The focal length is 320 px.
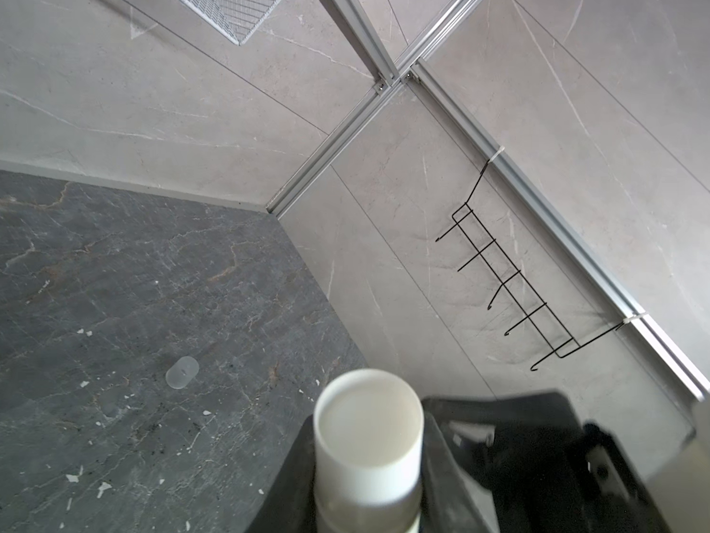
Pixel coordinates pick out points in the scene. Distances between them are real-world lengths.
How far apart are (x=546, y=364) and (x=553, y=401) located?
1.850ft

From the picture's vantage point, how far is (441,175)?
69.6cm

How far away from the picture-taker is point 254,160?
68.0 centimetres

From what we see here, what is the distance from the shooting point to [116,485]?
0.971ft

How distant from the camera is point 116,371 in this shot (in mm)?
348

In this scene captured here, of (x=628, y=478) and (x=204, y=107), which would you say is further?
(x=204, y=107)

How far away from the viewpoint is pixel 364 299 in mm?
790

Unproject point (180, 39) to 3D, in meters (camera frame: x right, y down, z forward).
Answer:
(-0.225, -0.273, 0.413)

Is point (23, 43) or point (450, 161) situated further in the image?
point (450, 161)

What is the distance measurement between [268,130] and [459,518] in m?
0.669

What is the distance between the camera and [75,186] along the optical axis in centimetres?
43.9

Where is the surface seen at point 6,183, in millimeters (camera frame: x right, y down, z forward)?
(-391, -88, 376)

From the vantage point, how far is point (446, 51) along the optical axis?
680mm

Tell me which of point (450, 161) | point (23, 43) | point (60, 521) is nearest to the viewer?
point (60, 521)

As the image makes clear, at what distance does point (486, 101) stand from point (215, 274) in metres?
0.618

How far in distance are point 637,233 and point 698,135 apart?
0.175m

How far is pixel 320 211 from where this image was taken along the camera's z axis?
82.8 centimetres

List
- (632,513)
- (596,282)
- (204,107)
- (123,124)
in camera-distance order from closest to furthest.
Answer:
(632,513) → (123,124) → (204,107) → (596,282)

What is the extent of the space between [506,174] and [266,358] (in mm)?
543

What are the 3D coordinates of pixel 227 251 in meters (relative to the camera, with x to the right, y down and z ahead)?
(-0.231, -0.028, 0.597)

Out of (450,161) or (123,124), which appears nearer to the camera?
(123,124)

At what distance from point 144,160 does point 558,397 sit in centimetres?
61.2

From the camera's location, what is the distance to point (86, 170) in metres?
0.475
